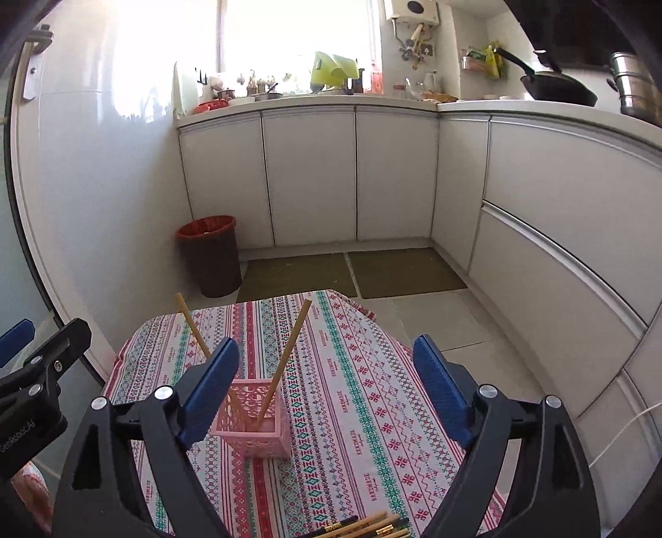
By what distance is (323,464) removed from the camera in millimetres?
263

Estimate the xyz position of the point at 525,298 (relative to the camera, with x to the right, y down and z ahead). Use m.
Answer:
(0.607, 0.075, 0.602)

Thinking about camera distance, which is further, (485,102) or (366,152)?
(366,152)

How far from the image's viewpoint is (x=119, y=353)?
406 mm

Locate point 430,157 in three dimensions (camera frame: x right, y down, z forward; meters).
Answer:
(0.487, -0.546, 1.047)

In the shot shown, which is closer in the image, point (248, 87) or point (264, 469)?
point (264, 469)

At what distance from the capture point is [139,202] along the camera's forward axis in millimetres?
673

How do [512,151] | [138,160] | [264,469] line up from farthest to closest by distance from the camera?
[138,160] → [512,151] → [264,469]

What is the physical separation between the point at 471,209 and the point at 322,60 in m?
1.054

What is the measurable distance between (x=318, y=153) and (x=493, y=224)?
2.494 ft

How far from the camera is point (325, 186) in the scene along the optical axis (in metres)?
1.100

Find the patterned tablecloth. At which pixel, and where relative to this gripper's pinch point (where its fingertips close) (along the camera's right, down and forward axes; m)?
(364, 393), offset (0.057, 0.149, 0.232)

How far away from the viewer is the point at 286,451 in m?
0.257

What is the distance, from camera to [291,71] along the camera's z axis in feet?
4.113

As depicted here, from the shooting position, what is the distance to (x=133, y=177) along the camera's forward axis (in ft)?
2.046

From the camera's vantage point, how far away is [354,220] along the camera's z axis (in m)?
1.204

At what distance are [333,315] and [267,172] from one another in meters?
0.791

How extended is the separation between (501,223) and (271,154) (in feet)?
3.088
